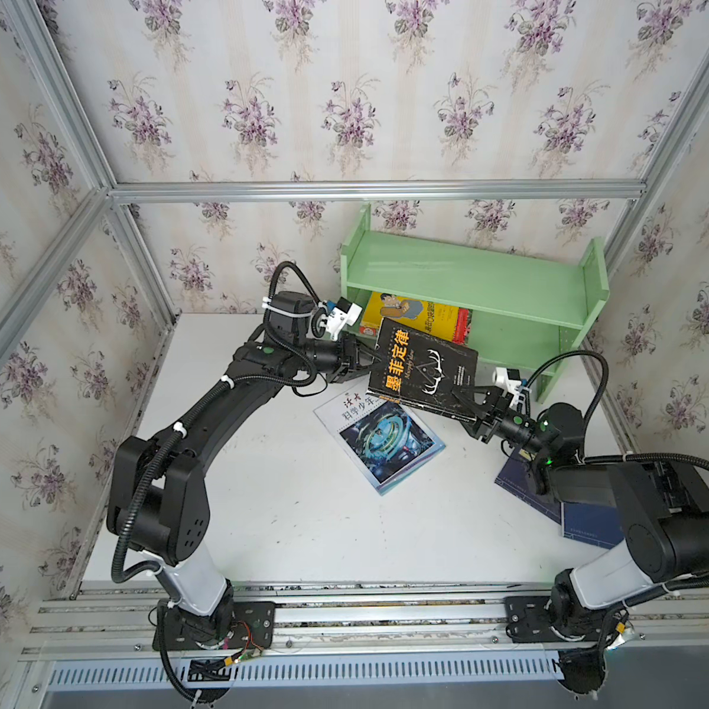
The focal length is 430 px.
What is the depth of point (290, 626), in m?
0.751
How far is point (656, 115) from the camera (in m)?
0.892
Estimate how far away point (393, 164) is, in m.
0.989
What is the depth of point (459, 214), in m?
1.088
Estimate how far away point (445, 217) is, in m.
1.090
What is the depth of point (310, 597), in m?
0.800
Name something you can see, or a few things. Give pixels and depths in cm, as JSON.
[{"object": "white science youth magazine", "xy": [390, 444], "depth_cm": 96.9}, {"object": "aluminium mounting rail frame", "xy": [708, 623], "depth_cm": 75.5}]
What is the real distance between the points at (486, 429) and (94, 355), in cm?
83.4
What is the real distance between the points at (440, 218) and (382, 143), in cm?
23.8
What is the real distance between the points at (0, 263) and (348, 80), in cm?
71.1
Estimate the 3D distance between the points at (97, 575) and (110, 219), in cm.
74.6
